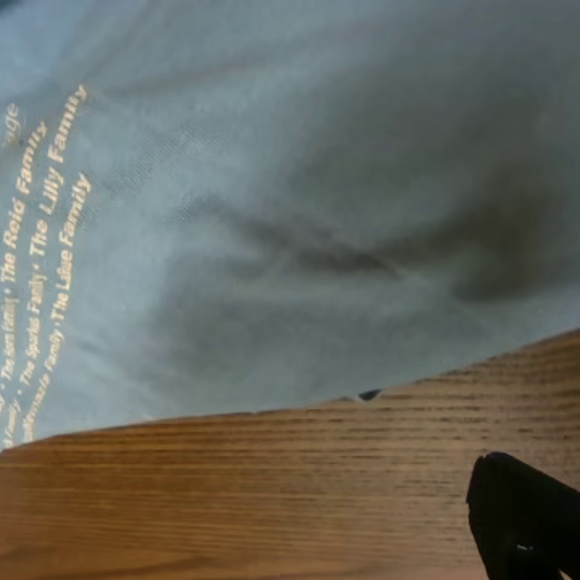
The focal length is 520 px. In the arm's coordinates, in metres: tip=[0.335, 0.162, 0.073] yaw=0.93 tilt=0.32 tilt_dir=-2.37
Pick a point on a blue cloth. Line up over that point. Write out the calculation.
Blue cloth: at (94, 215)
Where the gripper would land: (292, 333)
Error right in the picture ≈ -0.059 m
Error up in the picture ≈ 0.031 m
Picture right, in the arm's axes = (cos(yaw), sin(yaw)) = (cos(0.93), sin(0.93)) = (0.598, 0.802)
Picture up, in the arm's axes = (-sin(yaw), cos(yaw)) = (-0.802, 0.598)
Move = error right × picture right + error up × picture up = -0.059 × (0.598, 0.802) + 0.031 × (-0.802, 0.598) = (-0.060, -0.029) m
Target = tip + move = (0.335, 0.162) + (-0.060, -0.029) = (0.275, 0.133) m
Length of the move = √((-0.060)² + (-0.029)²) = 0.067 m
Already lined up (within 0.02 m)? 0.067 ≥ 0.02, so no
